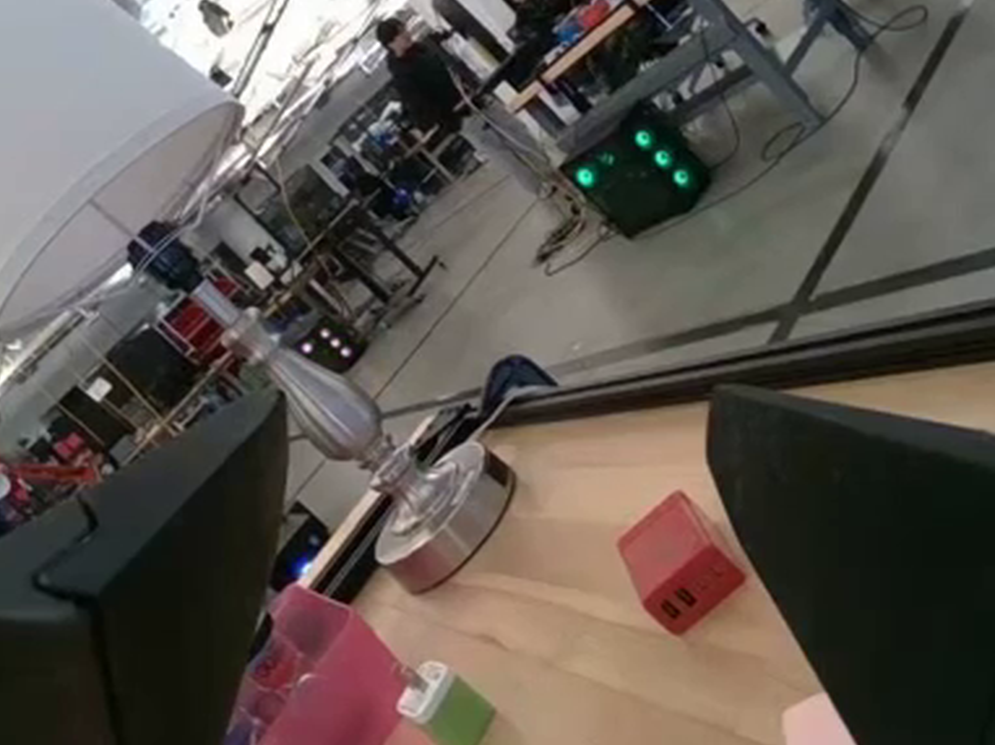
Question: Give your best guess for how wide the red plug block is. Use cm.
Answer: 4.6cm

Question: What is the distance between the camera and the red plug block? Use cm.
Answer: 39.3cm

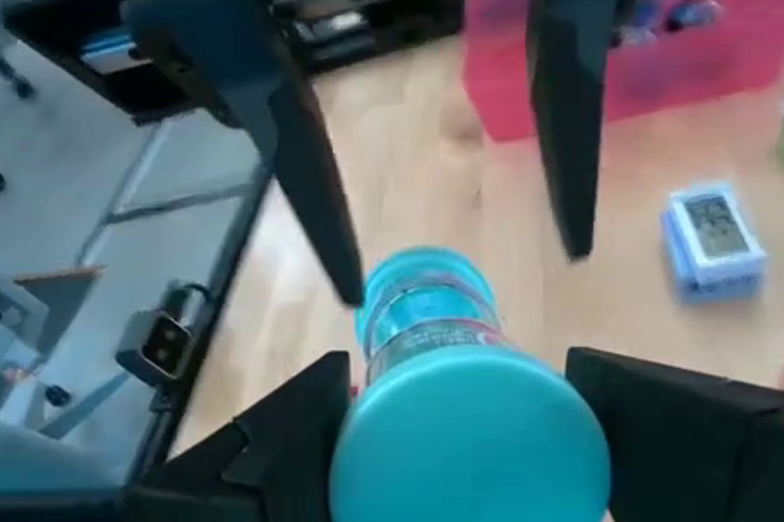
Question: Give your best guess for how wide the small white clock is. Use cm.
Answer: 3.9cm

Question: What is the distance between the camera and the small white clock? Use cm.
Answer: 31.5cm

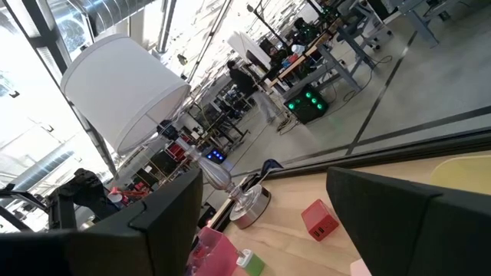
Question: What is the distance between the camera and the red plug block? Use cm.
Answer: 39.2cm

